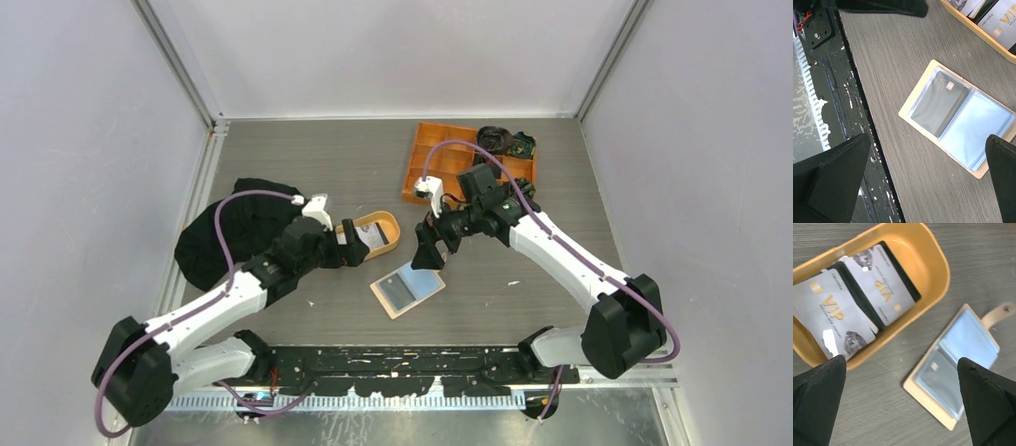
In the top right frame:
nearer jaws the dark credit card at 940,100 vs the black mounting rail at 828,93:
dark credit card
